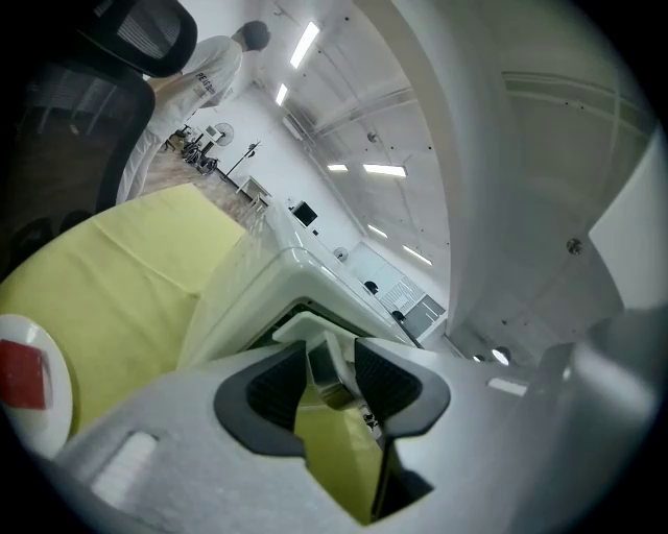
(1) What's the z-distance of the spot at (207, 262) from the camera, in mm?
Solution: About 380 millimetres.
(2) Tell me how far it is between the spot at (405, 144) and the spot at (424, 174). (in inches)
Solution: Best guess: 27.6 inches.
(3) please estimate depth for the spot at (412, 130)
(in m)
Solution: 2.075 metres.
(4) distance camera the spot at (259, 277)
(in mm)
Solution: Looks like 113 millimetres.
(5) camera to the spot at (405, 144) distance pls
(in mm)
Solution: I'd say 2439 millimetres.
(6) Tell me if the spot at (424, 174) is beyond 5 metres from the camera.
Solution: No.
